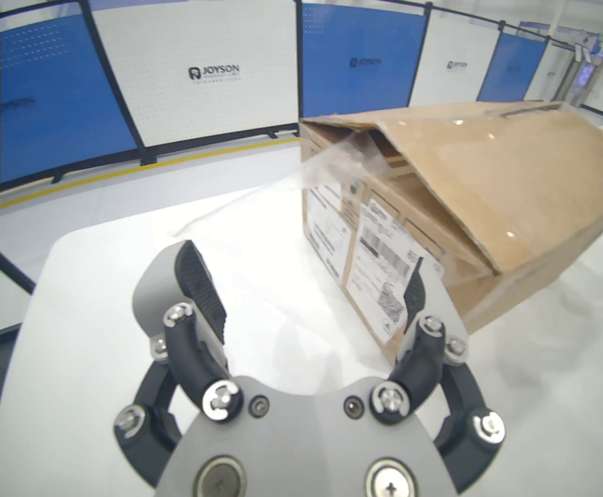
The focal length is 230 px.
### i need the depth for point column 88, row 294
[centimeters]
~27.6 cm

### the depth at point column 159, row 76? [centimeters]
~162.1 cm

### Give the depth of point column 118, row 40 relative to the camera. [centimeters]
~138.4 cm

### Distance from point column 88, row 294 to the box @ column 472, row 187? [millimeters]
~420 mm

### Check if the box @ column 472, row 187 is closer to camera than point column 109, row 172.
yep

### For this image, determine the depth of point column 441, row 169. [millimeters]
~136 mm

